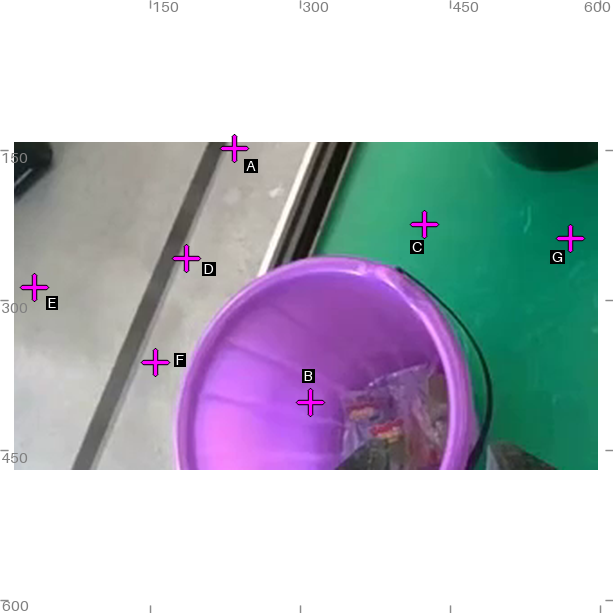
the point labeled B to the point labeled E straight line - 1976 mm.
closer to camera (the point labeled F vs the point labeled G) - The point labeled G.
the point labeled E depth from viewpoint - 2148 mm.
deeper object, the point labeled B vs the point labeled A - The point labeled A.
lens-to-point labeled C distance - 439 mm.
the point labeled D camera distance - 1789 mm.
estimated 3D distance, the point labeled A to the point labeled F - 666 mm.
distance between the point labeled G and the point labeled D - 1508 mm.
